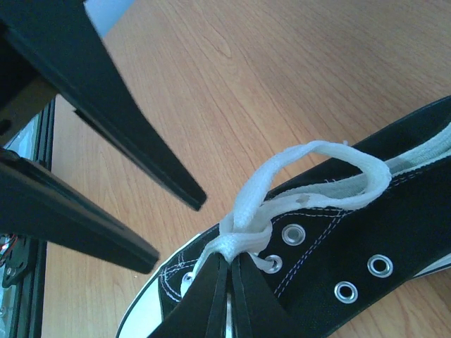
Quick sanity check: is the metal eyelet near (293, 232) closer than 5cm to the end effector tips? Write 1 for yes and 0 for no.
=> 1
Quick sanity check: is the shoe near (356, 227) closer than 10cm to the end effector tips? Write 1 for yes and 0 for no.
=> 1
